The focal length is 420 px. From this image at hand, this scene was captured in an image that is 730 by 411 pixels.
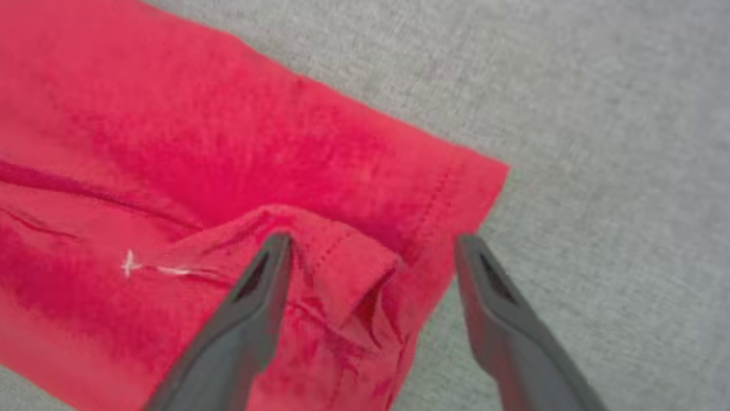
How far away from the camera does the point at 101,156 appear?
0.482 feet

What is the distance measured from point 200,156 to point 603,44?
143 mm

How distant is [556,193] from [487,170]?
2.5cm

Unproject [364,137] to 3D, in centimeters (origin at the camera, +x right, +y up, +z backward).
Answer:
(0.0, 2.3, -14.0)

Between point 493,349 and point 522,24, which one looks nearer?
point 493,349

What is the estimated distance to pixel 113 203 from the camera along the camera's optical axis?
0.484ft

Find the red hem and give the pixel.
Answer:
(351, 279)

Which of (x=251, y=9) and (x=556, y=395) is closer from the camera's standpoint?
(x=556, y=395)

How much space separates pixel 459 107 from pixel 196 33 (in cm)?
9.3

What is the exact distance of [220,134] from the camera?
0.143 m

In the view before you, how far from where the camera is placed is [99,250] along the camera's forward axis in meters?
0.146

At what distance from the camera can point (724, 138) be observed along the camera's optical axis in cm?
14.1

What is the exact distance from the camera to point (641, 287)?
0.138m

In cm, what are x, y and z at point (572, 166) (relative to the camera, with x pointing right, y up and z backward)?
(7.0, 1.3, -14.1)

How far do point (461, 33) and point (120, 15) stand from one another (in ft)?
0.392

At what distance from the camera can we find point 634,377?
13.6 centimetres

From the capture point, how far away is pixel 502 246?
0.460 feet
